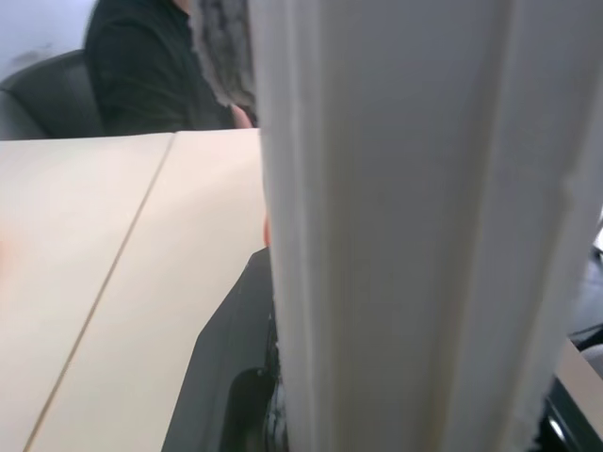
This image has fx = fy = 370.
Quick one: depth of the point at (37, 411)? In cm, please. 26.3 centimetres
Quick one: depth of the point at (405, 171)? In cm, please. 5.1 centimetres
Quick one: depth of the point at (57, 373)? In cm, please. 28.5 centimetres
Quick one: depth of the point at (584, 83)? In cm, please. 4.7 centimetres
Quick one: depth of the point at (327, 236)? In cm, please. 5.5 centimetres
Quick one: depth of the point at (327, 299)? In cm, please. 5.8 centimetres
